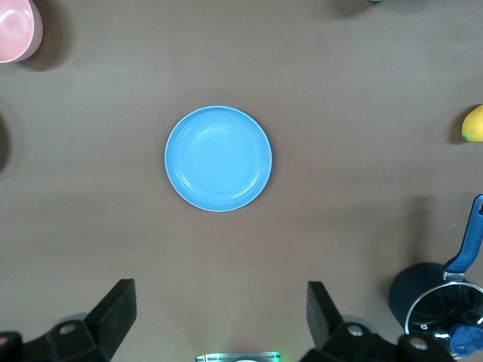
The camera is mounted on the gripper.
Input: What is the lateral distance, with direction, from the gripper tips to the blue plate @ (219, 158)?
Output: Should be 31 millimeters to the left.
Input: Along the approach vector, what's the offset from the TCP to the blue plate @ (219, 158)?
Output: Approximately 400 millimeters.
Input: Seen from my wrist camera, is the blue plate @ (219, 158) above or below my line, and how far?
Output: 58 millimeters up.
